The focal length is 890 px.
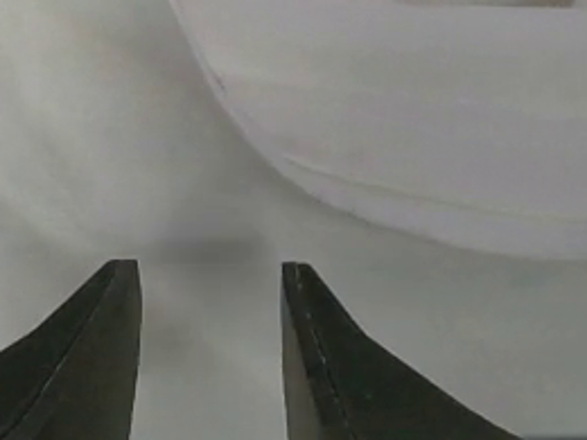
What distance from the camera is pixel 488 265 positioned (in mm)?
182

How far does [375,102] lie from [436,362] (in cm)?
5.9

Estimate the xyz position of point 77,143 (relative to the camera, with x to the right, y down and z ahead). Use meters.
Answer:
(-0.041, -0.015, 0.167)

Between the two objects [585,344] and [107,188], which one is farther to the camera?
[585,344]

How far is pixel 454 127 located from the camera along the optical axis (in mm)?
164

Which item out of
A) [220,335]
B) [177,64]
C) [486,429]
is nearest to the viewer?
[486,429]

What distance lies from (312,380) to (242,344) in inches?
3.64

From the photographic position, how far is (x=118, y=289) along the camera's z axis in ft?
0.42

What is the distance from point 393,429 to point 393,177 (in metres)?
0.09

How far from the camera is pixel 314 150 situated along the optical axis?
163 millimetres

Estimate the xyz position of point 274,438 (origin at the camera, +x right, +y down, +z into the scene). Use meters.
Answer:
(-0.004, 0.047, 0.192)

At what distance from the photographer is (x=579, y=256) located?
174 mm

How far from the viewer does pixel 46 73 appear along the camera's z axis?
164 millimetres

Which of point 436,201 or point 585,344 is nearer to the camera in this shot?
point 436,201

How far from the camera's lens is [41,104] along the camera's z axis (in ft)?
0.54

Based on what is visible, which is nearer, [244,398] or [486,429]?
[486,429]

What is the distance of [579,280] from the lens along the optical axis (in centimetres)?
18.5

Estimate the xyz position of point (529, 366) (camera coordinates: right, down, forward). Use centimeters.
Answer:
(4.9, 3.1, 19.1)

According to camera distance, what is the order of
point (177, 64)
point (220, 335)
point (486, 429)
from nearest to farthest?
point (486, 429)
point (177, 64)
point (220, 335)

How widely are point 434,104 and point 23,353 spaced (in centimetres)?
9.3

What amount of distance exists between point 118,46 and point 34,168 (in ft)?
0.10

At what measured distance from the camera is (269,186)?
0.17 meters

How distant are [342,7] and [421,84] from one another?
21 mm
